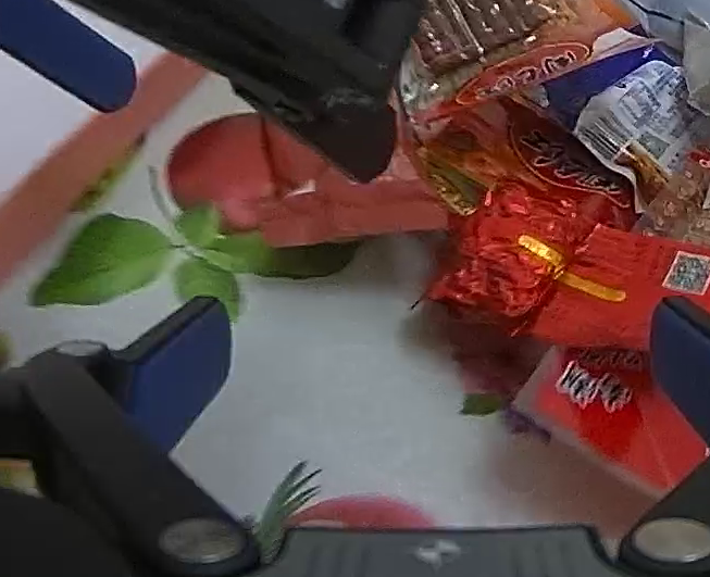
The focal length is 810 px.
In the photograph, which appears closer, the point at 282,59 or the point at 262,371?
the point at 282,59

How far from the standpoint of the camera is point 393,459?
0.780 ft

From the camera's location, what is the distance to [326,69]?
11.5 centimetres

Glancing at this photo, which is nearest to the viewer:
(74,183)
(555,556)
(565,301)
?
(555,556)

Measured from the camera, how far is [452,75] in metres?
0.316

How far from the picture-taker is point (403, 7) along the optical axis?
0.115 metres

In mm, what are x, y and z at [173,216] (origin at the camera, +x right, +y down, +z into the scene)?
(-65, -24, 284)

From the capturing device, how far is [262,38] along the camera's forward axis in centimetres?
11.1

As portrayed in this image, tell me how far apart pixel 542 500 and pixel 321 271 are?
0.349ft

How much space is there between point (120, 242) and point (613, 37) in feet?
0.674

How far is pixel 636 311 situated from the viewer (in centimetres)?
22.7

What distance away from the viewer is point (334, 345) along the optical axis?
260 millimetres

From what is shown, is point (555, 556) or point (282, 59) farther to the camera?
point (282, 59)

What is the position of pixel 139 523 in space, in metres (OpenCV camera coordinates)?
(-0.018, 0.020, 0.065)

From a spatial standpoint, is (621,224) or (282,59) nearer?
(282,59)

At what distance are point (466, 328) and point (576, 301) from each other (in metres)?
0.045

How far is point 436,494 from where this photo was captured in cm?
23.3

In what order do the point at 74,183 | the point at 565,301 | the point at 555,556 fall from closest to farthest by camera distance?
the point at 555,556, the point at 565,301, the point at 74,183

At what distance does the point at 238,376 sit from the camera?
0.818 ft

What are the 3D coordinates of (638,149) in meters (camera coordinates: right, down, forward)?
(0.111, -0.052, 0.298)

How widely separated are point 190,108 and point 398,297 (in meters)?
0.119

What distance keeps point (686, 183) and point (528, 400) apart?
0.419ft

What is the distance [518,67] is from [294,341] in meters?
0.141
